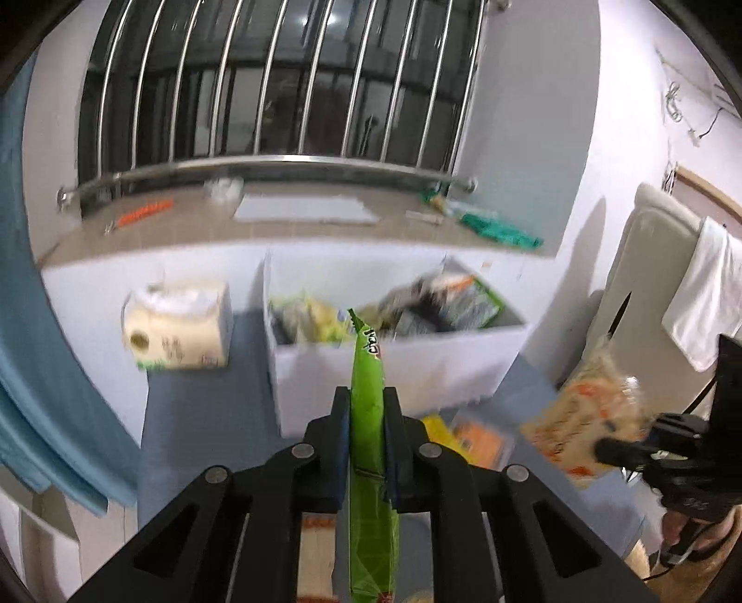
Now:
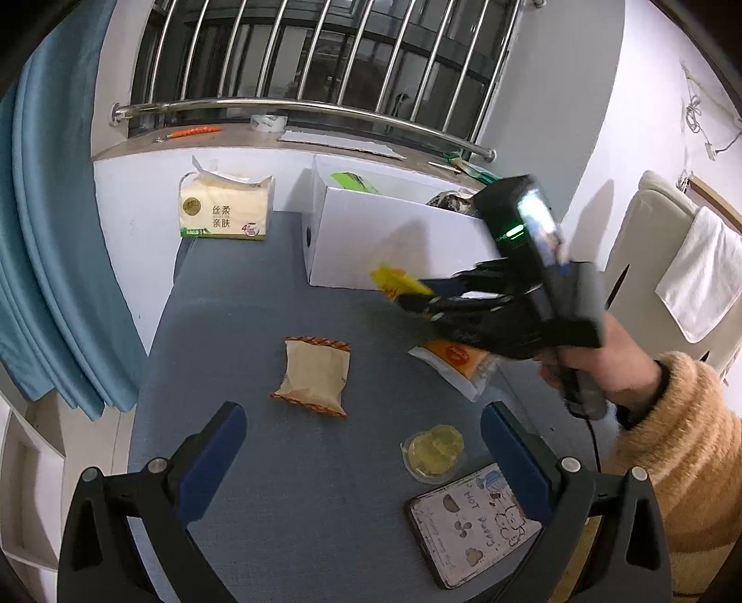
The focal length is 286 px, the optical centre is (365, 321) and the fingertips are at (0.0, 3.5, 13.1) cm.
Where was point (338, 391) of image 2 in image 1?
[328, 579]
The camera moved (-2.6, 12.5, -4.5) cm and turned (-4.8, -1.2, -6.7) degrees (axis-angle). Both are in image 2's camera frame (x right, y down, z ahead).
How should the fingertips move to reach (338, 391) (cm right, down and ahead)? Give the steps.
Match in image 1: (328, 579)
Lens distortion: too large to triangulate
Depth by eye: about 20.6 cm
Right of the camera: about -2.0 cm
Down from the camera: about 5.2 cm
Offset = (right, down, depth) - fingertips = (-2.0, 5.2, 20.6) - (0.0, 3.5, 13.1) = (-2.0, 1.7, 7.5) cm
Between the fingers? no
